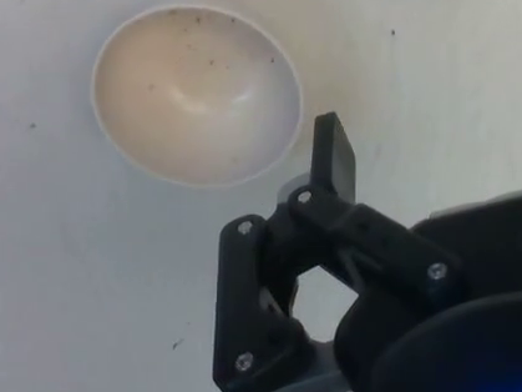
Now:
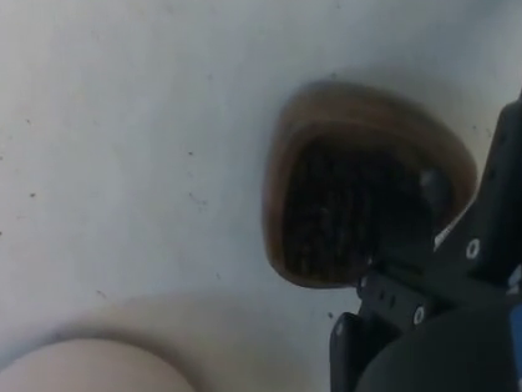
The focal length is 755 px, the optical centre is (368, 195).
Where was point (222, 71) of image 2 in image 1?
out of view
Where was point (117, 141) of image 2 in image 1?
out of view
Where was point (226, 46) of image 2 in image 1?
out of view
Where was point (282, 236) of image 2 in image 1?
out of view
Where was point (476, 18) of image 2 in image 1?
out of view
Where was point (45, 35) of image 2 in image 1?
out of view
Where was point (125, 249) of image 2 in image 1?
out of view
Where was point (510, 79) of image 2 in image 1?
out of view
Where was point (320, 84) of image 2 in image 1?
out of view
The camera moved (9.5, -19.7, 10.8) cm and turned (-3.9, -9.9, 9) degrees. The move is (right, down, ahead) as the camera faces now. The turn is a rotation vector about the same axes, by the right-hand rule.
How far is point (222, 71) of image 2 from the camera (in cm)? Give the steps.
Same point in image 1: out of view, so can't triangulate
Depth ≈ 26.7 cm
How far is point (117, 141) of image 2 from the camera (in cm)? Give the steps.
Same point in image 1: out of view, so can't triangulate
Depth ≈ 28.6 cm
